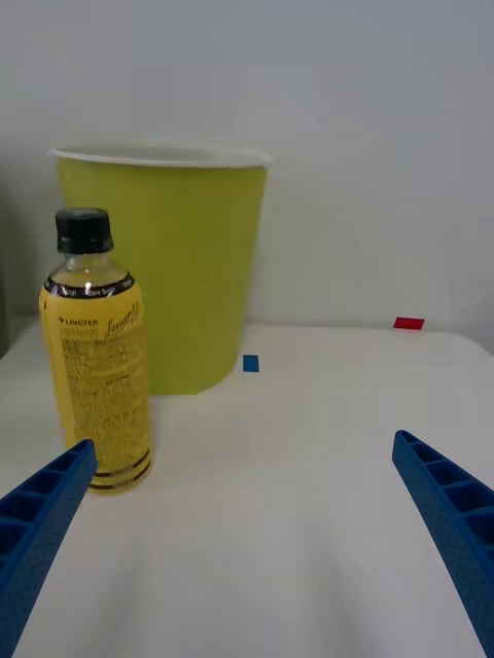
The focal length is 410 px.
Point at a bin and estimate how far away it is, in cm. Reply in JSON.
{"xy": [170, 268], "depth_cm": 34.7}
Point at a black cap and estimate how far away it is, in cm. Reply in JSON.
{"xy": [81, 228], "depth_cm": 22.6}
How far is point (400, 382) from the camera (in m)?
0.472
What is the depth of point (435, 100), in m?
0.448
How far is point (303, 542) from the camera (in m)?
0.284
